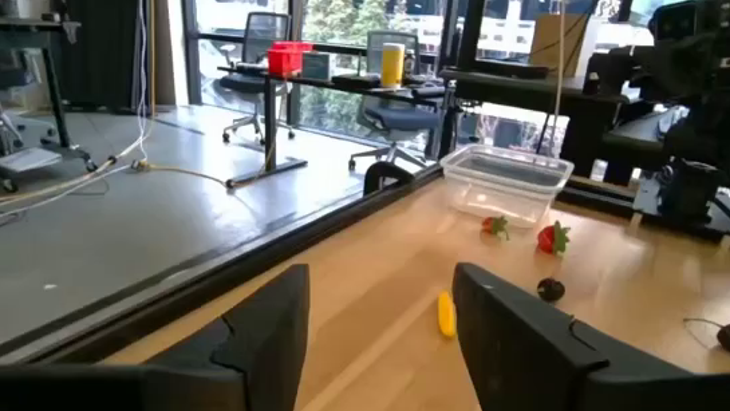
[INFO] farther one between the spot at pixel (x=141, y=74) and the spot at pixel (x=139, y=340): The spot at pixel (x=141, y=74)
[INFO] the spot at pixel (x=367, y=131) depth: 4.04 m
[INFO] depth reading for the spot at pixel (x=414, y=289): 0.45 m
